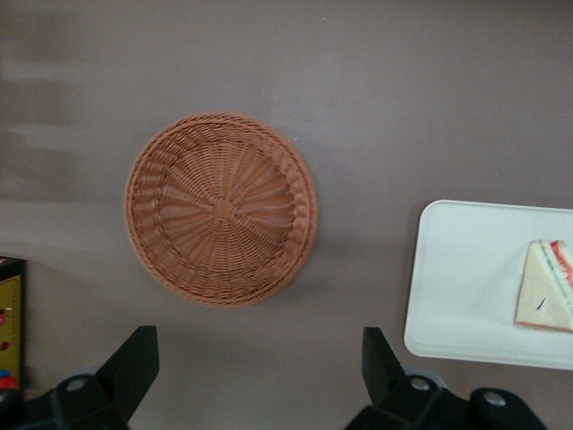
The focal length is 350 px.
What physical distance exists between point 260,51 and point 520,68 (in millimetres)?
392

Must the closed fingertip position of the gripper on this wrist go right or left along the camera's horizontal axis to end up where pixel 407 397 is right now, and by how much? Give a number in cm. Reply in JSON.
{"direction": "right", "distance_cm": 4.6}

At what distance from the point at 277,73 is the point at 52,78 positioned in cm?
36.3

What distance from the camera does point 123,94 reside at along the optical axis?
0.55m

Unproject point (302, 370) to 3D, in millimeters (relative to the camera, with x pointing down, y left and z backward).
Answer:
(264, -23, -606)

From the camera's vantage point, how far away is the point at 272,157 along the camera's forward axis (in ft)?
1.74

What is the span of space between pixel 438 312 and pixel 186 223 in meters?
0.44

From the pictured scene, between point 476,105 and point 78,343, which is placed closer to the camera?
point 476,105

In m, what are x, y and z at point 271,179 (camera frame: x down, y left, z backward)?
(-0.063, 0.027, -0.547)

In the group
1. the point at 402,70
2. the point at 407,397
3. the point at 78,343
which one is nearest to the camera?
the point at 407,397

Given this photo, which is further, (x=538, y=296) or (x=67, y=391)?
(x=538, y=296)

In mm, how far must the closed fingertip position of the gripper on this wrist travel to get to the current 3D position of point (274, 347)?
471

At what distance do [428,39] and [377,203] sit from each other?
0.843ft

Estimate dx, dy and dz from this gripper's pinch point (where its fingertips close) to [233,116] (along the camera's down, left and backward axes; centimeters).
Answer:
(-19.8, 6.7, -32.8)

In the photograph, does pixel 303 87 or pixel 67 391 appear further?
pixel 303 87

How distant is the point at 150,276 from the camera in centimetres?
59.5

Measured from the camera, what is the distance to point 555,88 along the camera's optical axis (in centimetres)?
51.9

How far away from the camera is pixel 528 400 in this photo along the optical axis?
59.3 cm

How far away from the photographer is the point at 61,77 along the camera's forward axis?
55.5 centimetres

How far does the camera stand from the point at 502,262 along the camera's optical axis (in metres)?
0.56

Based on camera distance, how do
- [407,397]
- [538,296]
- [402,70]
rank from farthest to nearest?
[538,296], [402,70], [407,397]

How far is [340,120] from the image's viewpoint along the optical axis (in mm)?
542

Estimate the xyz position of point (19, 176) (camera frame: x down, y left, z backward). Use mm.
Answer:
(-72, 455, -583)

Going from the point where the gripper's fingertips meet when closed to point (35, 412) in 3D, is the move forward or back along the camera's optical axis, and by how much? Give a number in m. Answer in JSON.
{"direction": "back", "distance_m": 0.064}

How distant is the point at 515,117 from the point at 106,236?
0.69m

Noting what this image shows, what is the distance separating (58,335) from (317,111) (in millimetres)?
600

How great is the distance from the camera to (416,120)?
0.54 m
